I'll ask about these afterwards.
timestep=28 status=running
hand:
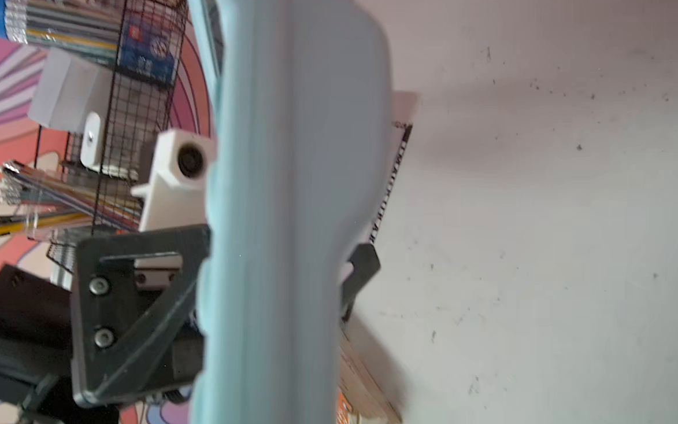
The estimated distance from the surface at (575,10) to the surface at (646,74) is 3.2 in.
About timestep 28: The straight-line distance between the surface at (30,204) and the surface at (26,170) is 1.6 in.
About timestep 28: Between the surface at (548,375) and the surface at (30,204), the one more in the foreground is the surface at (548,375).
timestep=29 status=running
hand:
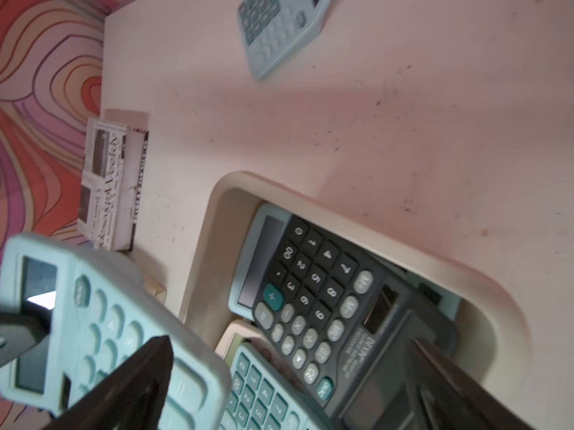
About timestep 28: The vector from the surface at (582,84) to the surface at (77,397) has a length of 14.8 in.
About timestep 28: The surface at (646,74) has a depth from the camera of 11.6 in.
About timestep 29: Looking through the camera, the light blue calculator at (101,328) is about 5.3 in away.
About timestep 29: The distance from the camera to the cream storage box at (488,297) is 4.4 in.
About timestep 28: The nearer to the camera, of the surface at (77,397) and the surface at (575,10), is the surface at (77,397).
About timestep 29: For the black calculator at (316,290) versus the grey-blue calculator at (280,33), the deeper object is the grey-blue calculator.
